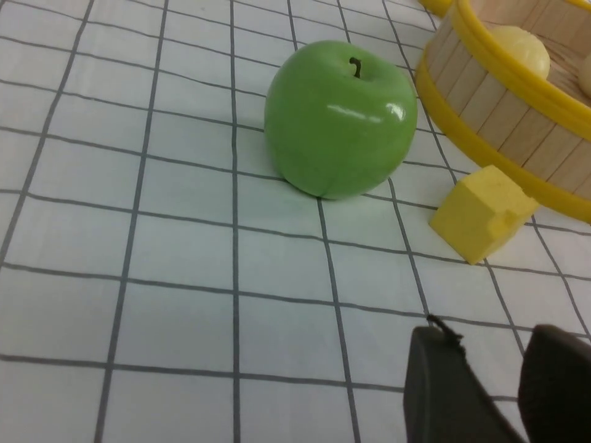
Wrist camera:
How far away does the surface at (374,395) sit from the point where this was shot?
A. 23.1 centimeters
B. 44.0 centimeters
A.
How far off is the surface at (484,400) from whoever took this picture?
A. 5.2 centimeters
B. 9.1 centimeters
B.
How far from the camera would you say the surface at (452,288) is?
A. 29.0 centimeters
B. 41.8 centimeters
A.
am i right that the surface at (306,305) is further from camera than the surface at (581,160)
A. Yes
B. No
B.
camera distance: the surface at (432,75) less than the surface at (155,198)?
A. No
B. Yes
A.
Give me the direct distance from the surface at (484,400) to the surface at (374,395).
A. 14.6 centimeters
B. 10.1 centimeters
A.
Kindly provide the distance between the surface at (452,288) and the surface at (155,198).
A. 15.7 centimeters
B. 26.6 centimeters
A.
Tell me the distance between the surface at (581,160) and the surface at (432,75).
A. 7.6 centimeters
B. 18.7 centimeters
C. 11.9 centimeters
C.
